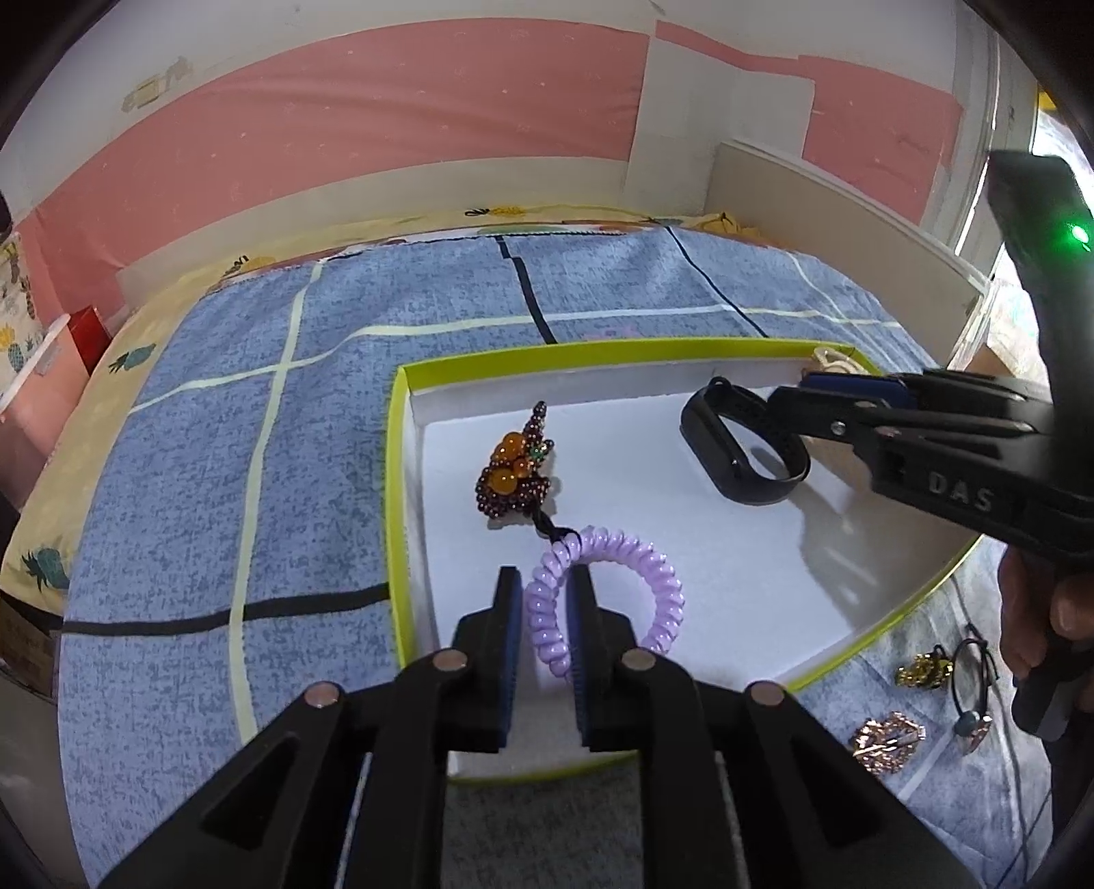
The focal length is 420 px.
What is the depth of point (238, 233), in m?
0.855
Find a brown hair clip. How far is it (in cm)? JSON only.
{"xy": [511, 485], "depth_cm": 13.7}
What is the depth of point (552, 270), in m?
0.271
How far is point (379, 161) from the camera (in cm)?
86.1
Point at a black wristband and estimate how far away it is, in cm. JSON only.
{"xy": [723, 458], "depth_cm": 16.2}
